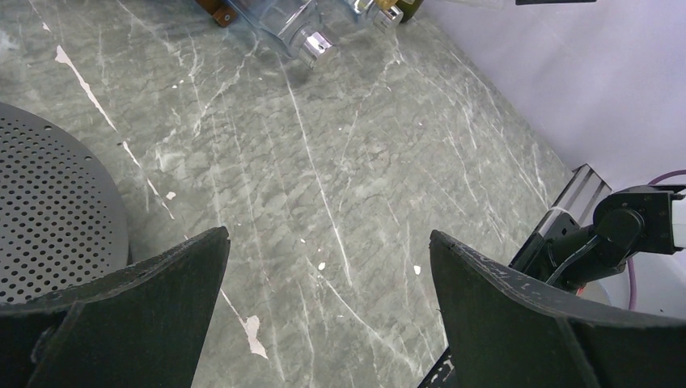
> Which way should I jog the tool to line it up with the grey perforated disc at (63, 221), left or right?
left
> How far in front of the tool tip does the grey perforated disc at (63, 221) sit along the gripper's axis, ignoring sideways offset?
2.7cm
